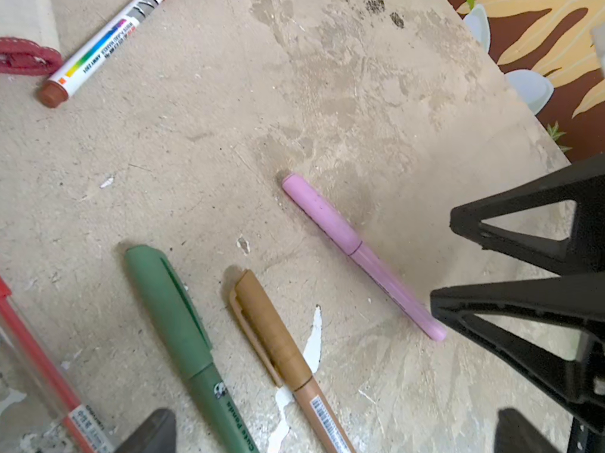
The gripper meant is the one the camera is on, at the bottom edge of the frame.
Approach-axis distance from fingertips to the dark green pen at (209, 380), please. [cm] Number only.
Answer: 5.8
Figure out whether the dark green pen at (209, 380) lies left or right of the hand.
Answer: left
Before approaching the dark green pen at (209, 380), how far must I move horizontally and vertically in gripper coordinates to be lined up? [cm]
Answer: 5.1 left, 4.7 down
